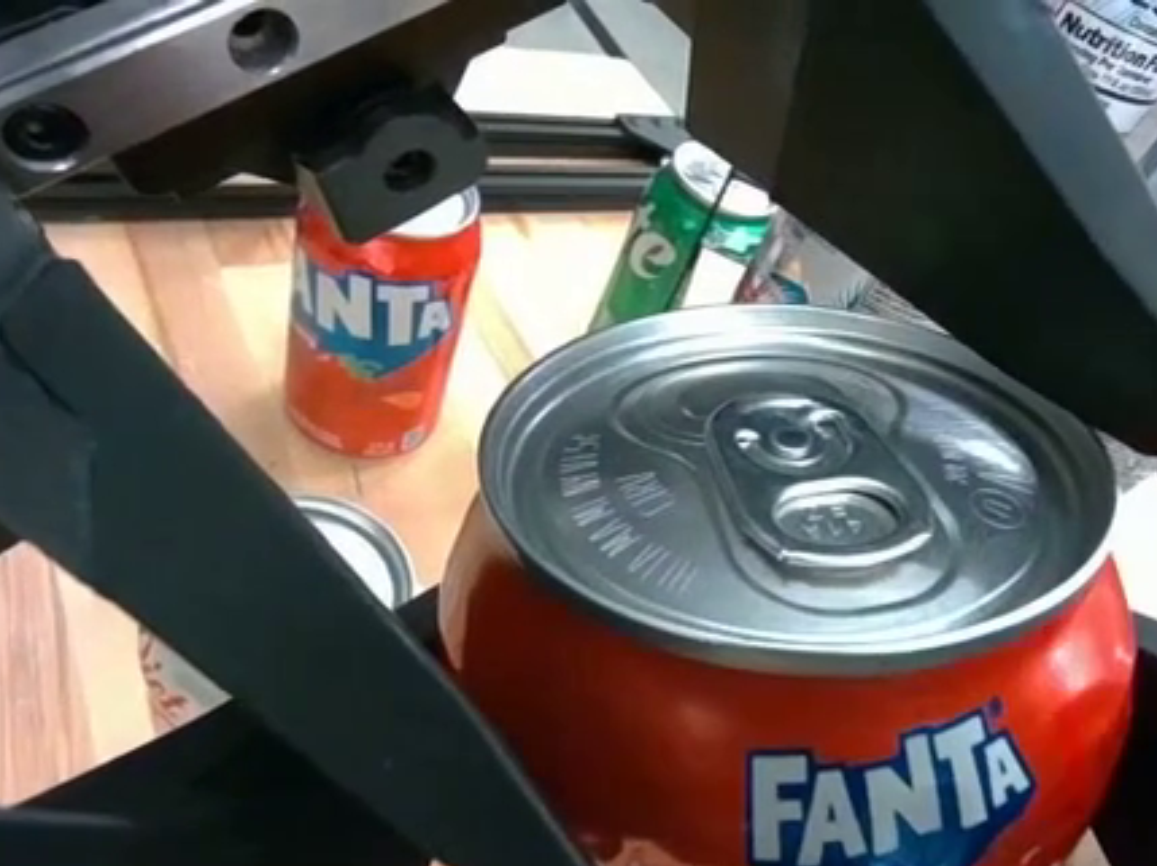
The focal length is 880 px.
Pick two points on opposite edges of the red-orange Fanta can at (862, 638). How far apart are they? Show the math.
True size ≈ 6.2 cm
Opposite edges: (443, 638), (1134, 638)
Size in pixels = 1134 − 443 = 691 px
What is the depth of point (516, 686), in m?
0.07
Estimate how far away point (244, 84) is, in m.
0.08
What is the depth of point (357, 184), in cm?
10.9
